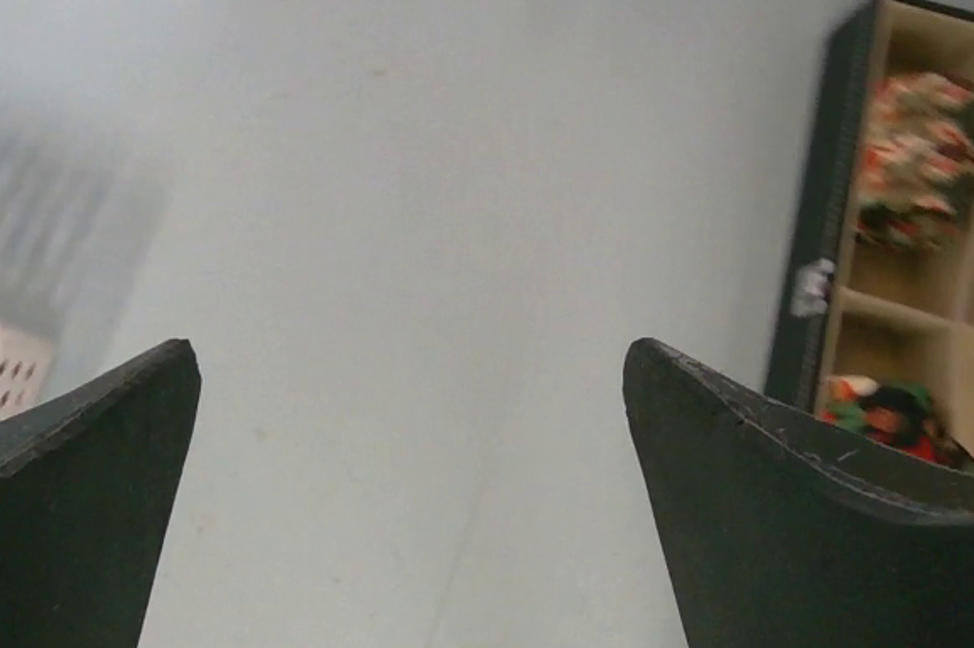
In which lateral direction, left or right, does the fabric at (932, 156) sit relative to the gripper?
Right, I think.

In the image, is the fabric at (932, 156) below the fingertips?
No.

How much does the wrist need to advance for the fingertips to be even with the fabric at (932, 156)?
0.176 m ahead.

